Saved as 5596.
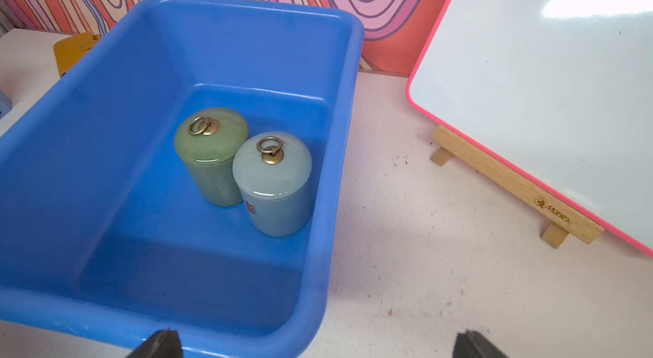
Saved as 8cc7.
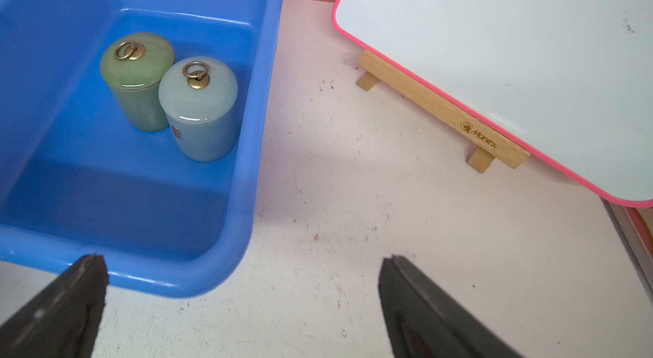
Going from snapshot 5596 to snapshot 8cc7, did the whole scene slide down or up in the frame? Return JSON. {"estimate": "up"}
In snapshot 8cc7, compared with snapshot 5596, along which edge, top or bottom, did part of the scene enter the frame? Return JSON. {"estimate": "bottom"}
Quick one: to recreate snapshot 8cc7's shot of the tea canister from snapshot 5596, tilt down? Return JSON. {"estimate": "yes"}
